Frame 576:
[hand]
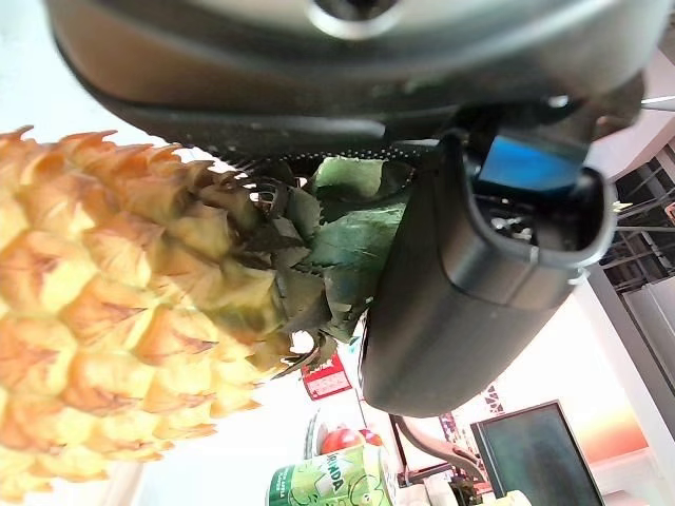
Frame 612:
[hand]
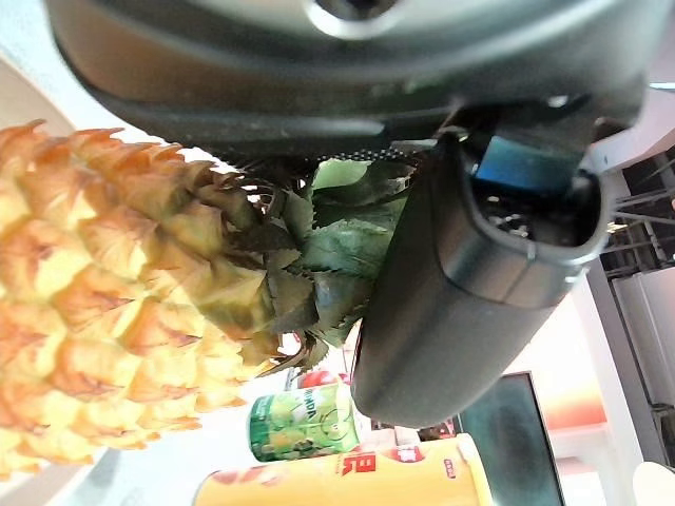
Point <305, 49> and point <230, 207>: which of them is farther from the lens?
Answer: point <230, 207>
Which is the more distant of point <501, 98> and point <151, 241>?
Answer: point <151, 241>
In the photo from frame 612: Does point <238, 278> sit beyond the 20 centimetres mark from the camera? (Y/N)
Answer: N
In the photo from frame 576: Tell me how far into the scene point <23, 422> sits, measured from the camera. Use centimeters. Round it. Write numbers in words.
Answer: seven centimetres
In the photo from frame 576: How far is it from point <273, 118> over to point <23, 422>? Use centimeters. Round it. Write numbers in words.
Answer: eight centimetres
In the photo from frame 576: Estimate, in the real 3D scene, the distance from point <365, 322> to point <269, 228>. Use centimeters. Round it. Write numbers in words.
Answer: three centimetres
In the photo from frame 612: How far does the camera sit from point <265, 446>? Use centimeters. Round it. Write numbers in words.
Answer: thirty-two centimetres
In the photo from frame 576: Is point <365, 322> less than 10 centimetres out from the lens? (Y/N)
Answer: Y
